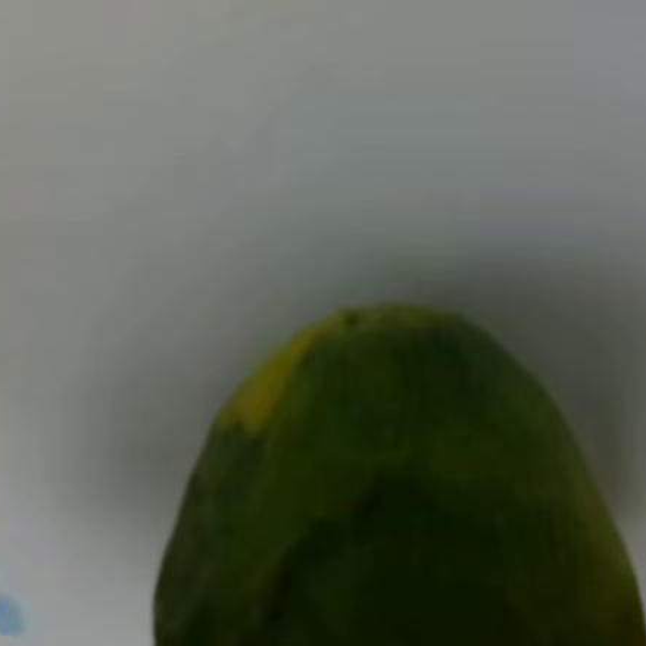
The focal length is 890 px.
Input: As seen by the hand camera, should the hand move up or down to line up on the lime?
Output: Shift up, then it points at the lime.
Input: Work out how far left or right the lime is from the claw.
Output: Best guess: 9 mm to the right.
